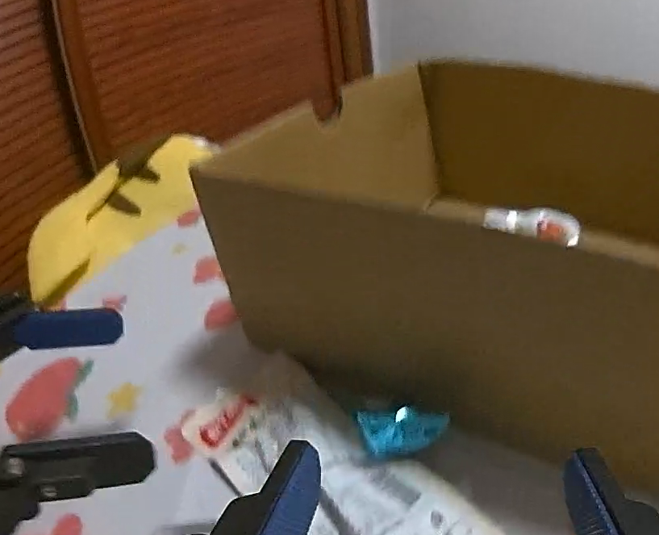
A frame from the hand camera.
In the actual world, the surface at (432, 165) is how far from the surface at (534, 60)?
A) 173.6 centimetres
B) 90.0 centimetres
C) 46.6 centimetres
A
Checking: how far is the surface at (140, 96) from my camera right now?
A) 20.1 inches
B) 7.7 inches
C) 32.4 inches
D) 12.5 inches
C
